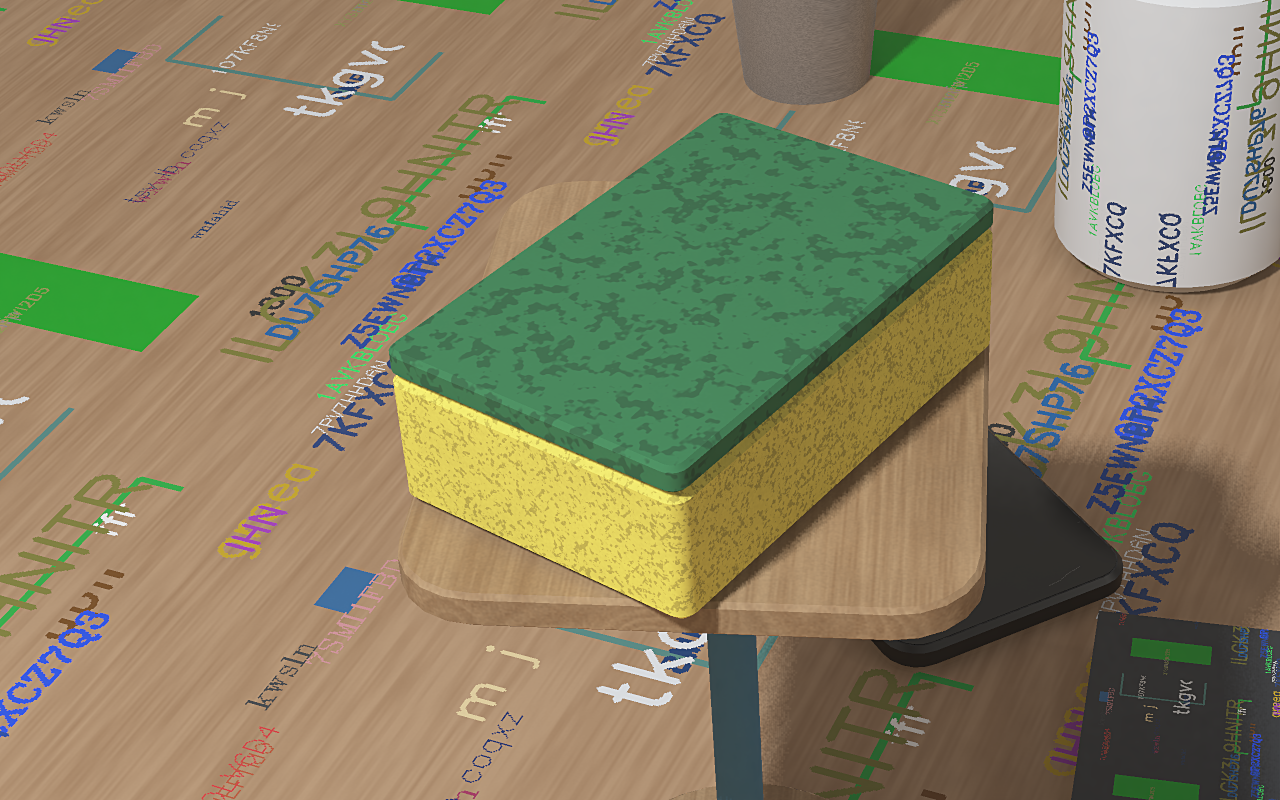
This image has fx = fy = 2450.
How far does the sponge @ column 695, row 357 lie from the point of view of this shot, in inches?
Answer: about 17.9in
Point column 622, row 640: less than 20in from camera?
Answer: no
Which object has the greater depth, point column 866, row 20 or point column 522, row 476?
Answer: point column 866, row 20
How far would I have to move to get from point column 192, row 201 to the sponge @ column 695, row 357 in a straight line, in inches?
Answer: about 19.5in
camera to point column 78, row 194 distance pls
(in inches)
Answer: about 36.3in
